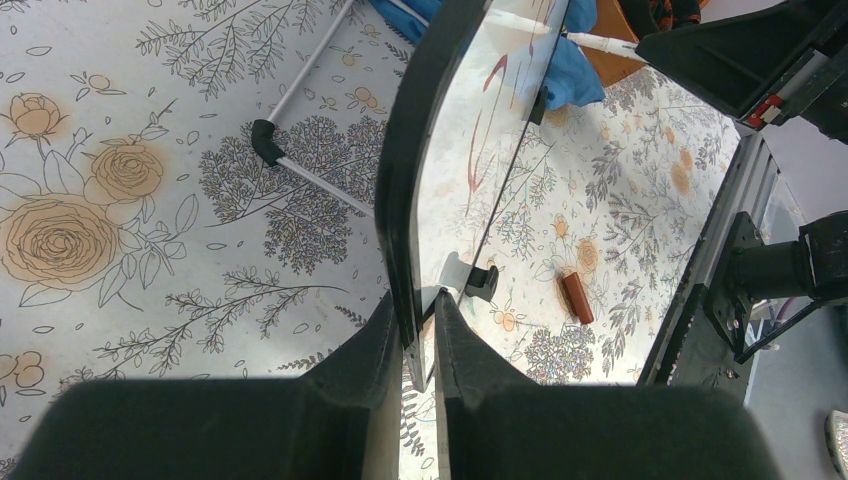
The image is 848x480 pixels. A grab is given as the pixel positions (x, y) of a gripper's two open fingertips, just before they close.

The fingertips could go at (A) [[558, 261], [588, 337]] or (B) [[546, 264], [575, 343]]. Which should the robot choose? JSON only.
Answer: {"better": "A", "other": "misses"}

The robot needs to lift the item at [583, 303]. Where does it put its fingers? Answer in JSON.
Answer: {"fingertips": [[560, 260], [588, 337]]}

